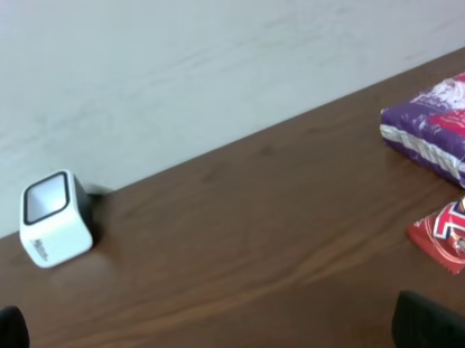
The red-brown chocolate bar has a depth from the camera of 0.282 meters.
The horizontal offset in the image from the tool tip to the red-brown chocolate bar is 0.191 meters to the right.
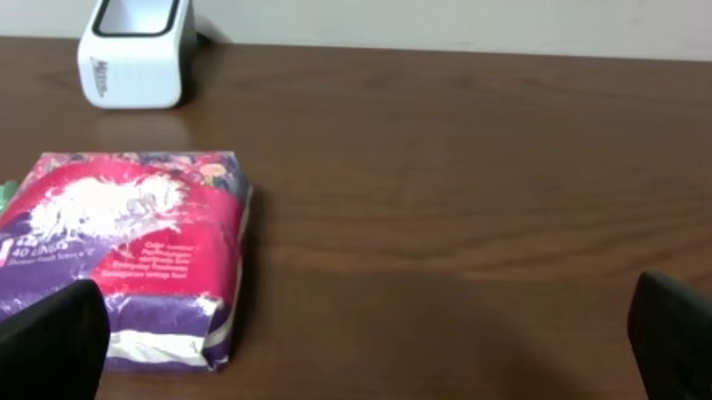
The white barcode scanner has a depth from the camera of 0.451 meters.
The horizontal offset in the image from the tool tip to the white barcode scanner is 0.196 meters to the left.
